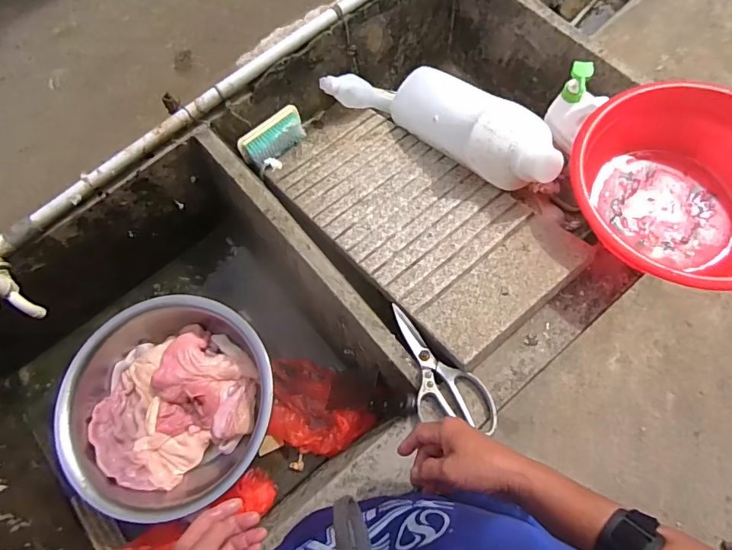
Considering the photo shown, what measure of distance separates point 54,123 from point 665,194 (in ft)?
4.720

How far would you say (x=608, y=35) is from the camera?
1.621 meters

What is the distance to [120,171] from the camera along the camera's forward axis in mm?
754

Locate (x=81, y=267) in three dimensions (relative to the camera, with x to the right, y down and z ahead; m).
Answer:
(-0.492, -0.013, 0.826)

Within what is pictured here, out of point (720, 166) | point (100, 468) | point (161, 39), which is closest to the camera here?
point (720, 166)

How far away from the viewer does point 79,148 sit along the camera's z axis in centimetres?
127.9

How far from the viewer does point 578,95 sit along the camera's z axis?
0.750 meters

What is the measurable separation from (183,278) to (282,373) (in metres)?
0.277

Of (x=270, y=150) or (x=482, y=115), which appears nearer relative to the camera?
(x=482, y=115)

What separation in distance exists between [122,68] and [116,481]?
111.3cm

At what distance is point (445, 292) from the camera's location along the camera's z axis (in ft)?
2.138

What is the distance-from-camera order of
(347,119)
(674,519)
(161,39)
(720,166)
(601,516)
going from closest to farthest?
(601,516) < (720,166) < (347,119) < (674,519) < (161,39)

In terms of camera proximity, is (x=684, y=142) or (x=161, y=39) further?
(x=161, y=39)

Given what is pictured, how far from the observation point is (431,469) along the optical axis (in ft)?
1.491

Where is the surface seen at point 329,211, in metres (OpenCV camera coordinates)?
(-0.059, -0.104, 0.781)

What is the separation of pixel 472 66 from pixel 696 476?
1.120m

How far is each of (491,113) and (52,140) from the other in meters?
1.186

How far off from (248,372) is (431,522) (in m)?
0.576

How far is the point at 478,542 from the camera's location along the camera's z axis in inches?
10.45

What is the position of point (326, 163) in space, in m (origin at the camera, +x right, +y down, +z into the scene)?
(-0.071, -0.199, 0.849)

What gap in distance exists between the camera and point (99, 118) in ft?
4.265

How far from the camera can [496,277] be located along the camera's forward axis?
25.40 inches

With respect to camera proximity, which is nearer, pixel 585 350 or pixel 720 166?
pixel 720 166
